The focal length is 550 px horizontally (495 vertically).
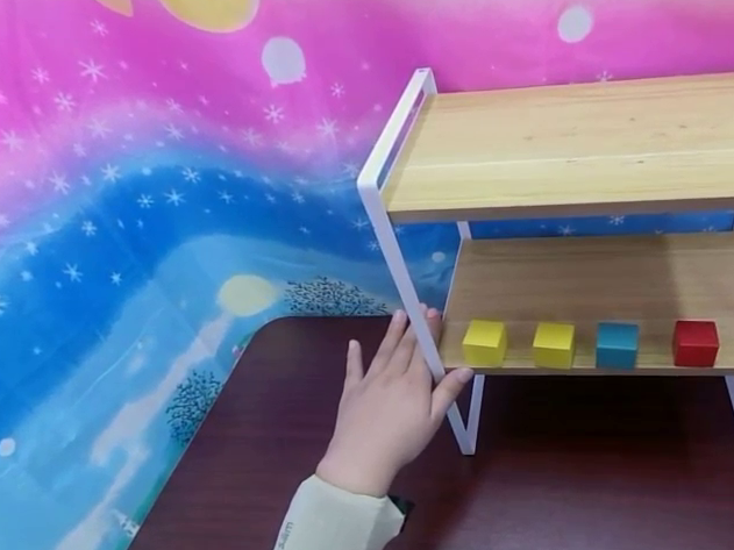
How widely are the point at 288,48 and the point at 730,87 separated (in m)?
0.361

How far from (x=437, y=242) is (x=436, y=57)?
0.770 ft

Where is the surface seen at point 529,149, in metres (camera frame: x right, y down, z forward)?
(0.111, -0.096, 0.372)

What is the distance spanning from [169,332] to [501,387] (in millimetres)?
374

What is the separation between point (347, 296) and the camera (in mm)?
748

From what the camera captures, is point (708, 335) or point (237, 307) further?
point (237, 307)

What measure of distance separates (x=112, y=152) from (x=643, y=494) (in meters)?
0.639

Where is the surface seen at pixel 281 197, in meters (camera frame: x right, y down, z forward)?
(-0.086, -0.089, 0.618)

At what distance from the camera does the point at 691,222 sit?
50.8 cm

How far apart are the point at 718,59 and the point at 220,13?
0.395 meters

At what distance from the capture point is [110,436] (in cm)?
56.0

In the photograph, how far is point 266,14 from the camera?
493 mm

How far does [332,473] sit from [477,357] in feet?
0.486

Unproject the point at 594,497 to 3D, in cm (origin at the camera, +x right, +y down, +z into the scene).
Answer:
(21.2, 23.5, 46.9)

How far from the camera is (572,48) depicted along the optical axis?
44.2cm

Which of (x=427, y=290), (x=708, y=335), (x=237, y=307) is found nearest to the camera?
(x=708, y=335)

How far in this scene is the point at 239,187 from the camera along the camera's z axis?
0.644 meters

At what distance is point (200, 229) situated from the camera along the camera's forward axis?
707mm

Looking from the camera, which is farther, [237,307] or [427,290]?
[237,307]

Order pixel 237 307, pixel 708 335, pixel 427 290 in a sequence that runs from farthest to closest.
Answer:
pixel 237 307, pixel 427 290, pixel 708 335

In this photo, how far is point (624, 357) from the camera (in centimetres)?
38.7

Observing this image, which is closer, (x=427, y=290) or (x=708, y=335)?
(x=708, y=335)

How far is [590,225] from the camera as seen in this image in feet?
1.815
